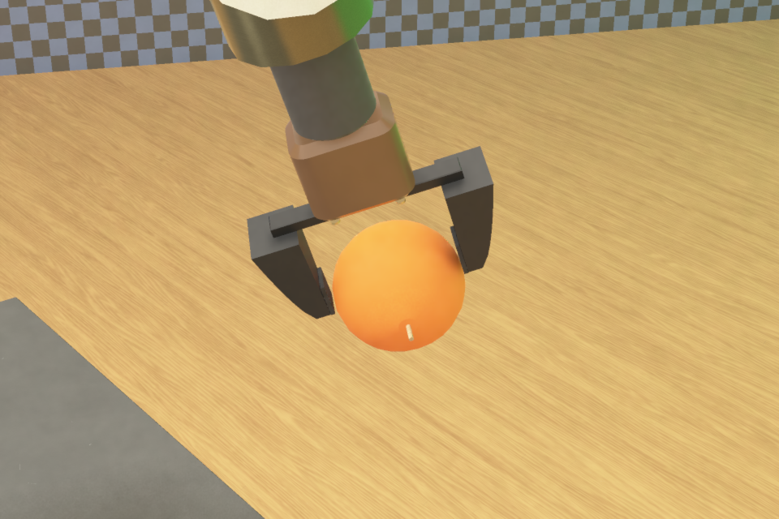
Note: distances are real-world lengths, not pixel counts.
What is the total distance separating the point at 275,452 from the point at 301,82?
168.9 centimetres

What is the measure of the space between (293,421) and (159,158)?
1249 millimetres

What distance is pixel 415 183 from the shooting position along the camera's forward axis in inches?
26.99

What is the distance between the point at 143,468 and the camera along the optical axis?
0.990 meters

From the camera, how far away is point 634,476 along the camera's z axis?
2.201 metres

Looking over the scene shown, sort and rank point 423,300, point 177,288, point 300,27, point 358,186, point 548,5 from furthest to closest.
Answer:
point 548,5
point 177,288
point 423,300
point 358,186
point 300,27

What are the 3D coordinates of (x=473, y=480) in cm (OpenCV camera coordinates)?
(13.4, 35.3, 219.0)

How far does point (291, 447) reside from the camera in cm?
227.1

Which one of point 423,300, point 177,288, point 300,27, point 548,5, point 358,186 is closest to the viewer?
point 300,27

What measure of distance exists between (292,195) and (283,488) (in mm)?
1150

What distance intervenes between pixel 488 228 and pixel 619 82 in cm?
332.2

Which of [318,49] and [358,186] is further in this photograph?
[358,186]

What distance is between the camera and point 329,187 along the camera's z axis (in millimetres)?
663

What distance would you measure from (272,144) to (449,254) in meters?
2.795

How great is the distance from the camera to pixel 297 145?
65.3cm

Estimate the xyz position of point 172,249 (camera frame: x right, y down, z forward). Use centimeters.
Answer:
(-46.5, -2.2, 293.9)

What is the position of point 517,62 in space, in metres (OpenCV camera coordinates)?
(0.380, -0.586, 4.084)

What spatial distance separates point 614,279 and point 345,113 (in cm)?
224.1

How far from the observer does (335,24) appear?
1.952 ft

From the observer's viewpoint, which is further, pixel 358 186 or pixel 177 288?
pixel 177 288

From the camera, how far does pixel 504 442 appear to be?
2.287 meters

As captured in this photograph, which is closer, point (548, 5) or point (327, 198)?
point (327, 198)

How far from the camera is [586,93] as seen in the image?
3.842 m
